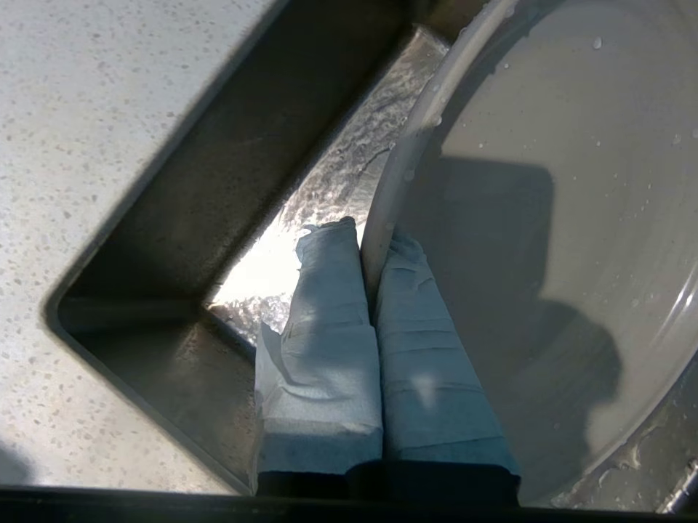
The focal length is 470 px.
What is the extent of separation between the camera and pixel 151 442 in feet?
0.826

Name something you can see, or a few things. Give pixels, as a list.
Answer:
- plate (585, 174)

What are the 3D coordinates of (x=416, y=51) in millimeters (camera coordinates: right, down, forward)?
(68, -216, 487)

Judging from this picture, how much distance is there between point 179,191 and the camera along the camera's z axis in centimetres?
30.3

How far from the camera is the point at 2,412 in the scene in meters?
0.252

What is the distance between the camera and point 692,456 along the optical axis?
0.449 m

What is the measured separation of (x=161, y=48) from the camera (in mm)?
265

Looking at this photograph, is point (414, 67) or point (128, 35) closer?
point (128, 35)

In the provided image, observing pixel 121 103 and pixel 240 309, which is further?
pixel 240 309

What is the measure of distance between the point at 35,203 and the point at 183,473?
0.175m

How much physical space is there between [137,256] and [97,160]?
0.071 metres

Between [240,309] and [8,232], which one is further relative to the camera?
[240,309]

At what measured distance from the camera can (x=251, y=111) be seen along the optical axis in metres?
0.321

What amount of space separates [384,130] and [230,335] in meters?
0.260

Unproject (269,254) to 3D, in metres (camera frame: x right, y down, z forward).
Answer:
(-0.082, -0.007, 0.471)

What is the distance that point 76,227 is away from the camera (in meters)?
0.258

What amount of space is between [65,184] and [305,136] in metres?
0.229

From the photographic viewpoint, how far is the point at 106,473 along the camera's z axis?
0.822 ft
